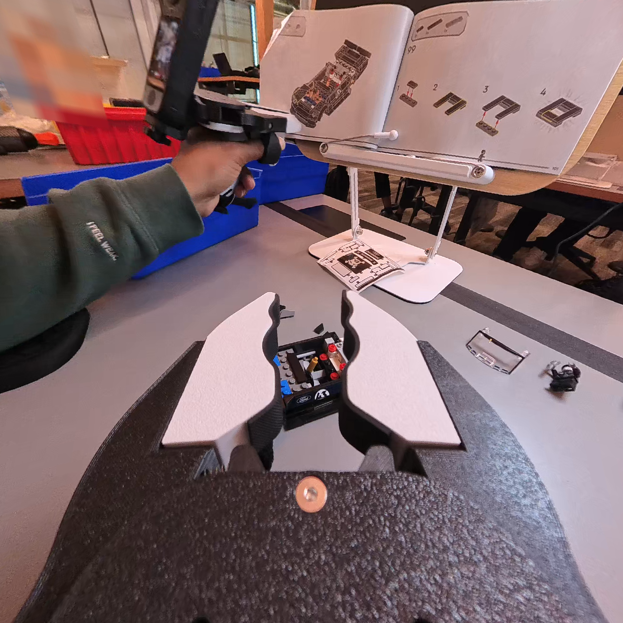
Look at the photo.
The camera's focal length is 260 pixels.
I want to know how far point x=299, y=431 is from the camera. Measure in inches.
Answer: 8.2in
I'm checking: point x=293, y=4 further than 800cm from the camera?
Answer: no
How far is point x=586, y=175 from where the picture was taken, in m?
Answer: 1.162m
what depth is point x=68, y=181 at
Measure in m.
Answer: 0.410m
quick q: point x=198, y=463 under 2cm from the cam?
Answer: no
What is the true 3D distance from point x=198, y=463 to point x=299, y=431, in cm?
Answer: 16.4cm
